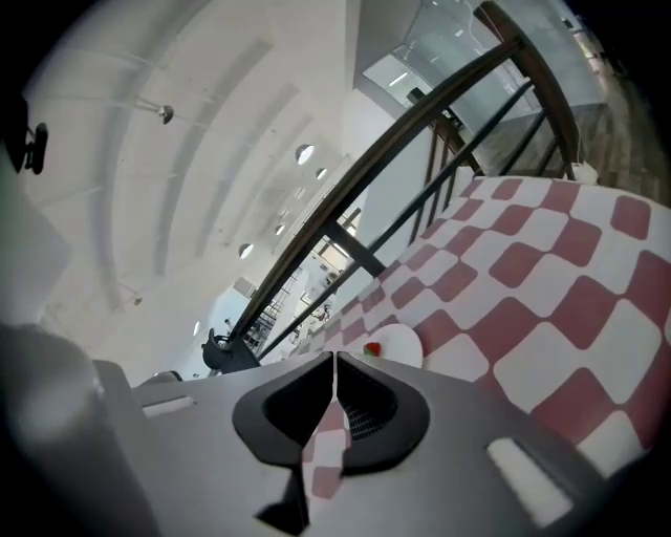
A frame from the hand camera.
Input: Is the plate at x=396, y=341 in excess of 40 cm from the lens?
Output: no
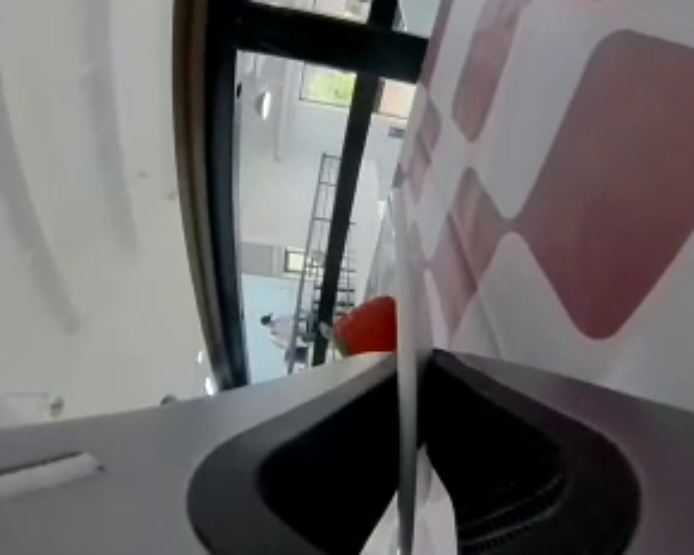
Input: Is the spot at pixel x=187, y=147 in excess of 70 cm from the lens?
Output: no
